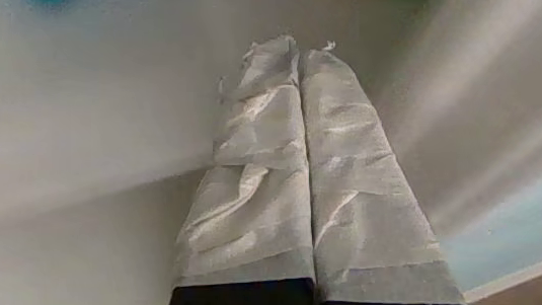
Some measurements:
the surface at (383, 47)-the surface at (132, 185) closer to camera = the surface at (132, 185)
the surface at (46, 143) observed depth = 33.8 centimeters
point-to-point distance the surface at (64, 170)–the surface at (383, 47) = 20.2 centimeters
direct distance the surface at (191, 73)–the surface at (149, 52) = 2.8 centimeters
nearest pick (the surface at (64, 170), the surface at (372, 23)) = the surface at (64, 170)
measured depth of the surface at (191, 73) = 37.3 centimeters
